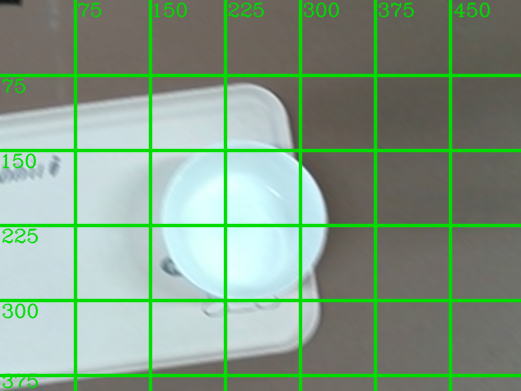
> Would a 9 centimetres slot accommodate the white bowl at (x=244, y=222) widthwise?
No
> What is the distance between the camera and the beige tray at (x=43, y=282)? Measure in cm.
56.5 centimetres
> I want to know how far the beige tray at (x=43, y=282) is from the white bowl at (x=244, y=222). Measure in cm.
16.6 centimetres
